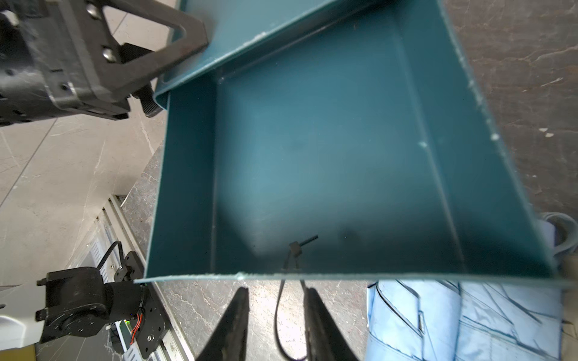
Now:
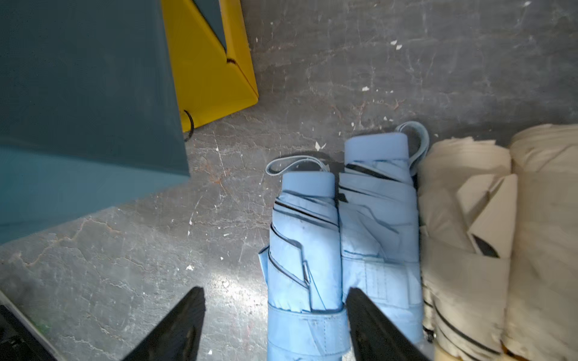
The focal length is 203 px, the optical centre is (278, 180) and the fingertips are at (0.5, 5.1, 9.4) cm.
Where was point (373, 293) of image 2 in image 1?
out of view
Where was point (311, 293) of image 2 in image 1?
[425, 343]
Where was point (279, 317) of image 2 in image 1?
[386, 353]
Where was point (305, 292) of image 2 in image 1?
[418, 340]
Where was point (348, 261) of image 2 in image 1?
[469, 328]
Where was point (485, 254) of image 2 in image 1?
out of view
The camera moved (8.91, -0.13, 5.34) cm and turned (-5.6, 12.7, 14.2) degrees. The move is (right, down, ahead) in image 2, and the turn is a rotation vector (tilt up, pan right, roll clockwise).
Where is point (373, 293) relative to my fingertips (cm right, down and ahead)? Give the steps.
Match in image 1: out of view, so can't triangulate
Depth ≈ 16.0 cm
Right of the camera ≈ 7.6 cm
Down from the camera ≈ 8.3 cm
Offset = (right, down, depth) − fingertips = (7.6, 8.3, 16.0) − (0.5, 5.1, 9.4) = (7.1, 3.2, 6.6) cm
Between the fingers? no
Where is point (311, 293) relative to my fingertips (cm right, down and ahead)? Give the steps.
Match in image 1: (425, 343)
Lens distortion: small
Corrected for the turn = (425, 343) rotated by (5.6, -12.7, -14.2) degrees = (385, 267)
Disparity in x = 385 − 311 = 74 px
Pixels from centre = 385 − 278 = 107 px
Depth = (focal length × move right − pixels from centre × move ahead) / disparity = (203 × 8.91 − 107 × 5.34) / 74 = (1808.73 − 571.38) / 74 = 1237.35 / 74 = 16.7 cm
Right of the camera ≈ 2.8 cm
Down from the camera ≈ 8.6 cm
Offset = (right, down, depth) − fingertips = (2.8, 8.6, 16.7) − (0.5, 5.1, 9.4) = (2.3, 3.5, 7.3) cm
Between the fingers? no
